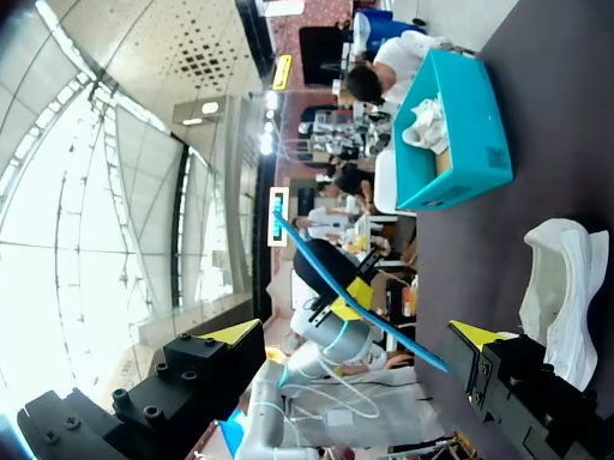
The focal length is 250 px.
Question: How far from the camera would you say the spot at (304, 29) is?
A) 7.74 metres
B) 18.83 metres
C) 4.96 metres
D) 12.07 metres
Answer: C) 4.96 metres

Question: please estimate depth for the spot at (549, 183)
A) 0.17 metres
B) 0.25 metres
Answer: B) 0.25 metres

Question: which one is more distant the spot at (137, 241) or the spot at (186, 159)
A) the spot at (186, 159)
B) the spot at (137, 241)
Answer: A) the spot at (186, 159)

